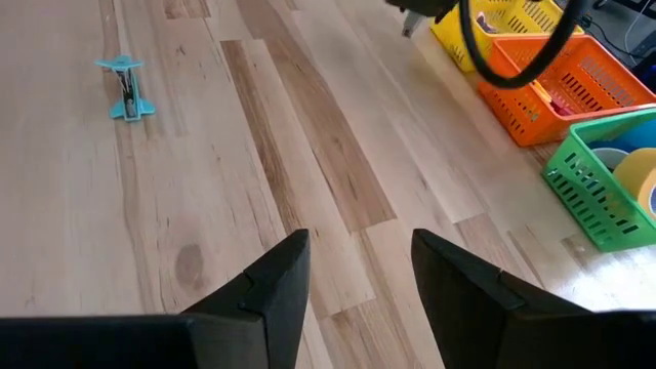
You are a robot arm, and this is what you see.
Query: Could you tell me the side and height adjustment to line the gripper up with the teal staple remover @ [133, 107]?
Result: In the wrist camera view, aligning the jaws with the teal staple remover @ [133, 107] takes a move of 17.1 cm to the left and 2.1 cm up.
Query: how far is the teal staple remover @ [133, 107] in front of gripper along the direction its pointing
Result: Projected onto the approach axis, the distance from the fingertips to the teal staple remover @ [133, 107] comes to 16.9 cm.
Query: Camera view: the green basket @ [616, 221] left or right of the gripper?
Result: The green basket @ [616, 221] lies to the gripper's right.
Query: Project the fingertip-to-yellow tape roll @ [633, 172] vector onto the approach axis: how long is it?
Result: Moving straight along its axis, the tool tip reaches the level of the yellow tape roll @ [633, 172] after 14.3 cm.
Query: What's the forward offset of the green basket @ [616, 221] from the fingertips along the tool axis?
Result: The approach depth from the fingertips to the green basket @ [616, 221] is about 14.2 cm.
